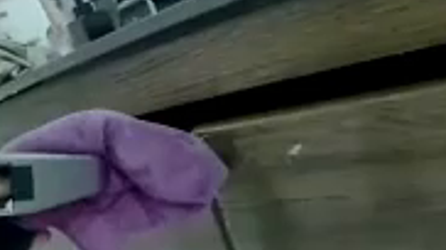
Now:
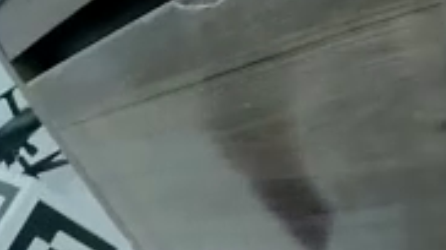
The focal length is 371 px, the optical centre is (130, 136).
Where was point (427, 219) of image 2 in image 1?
out of view
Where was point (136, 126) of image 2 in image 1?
hidden
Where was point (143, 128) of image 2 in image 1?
hidden
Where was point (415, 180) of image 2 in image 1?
out of view
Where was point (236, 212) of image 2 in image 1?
out of view
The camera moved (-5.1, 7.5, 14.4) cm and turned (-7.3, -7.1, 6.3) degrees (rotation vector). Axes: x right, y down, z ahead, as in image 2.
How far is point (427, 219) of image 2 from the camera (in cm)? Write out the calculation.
Same point in image 1: out of view, so can't triangulate
Depth by eye ≈ 21.5 cm
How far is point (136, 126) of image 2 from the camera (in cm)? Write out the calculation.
Same point in image 1: hidden, so can't triangulate
Depth by eye ≈ 33.5 cm
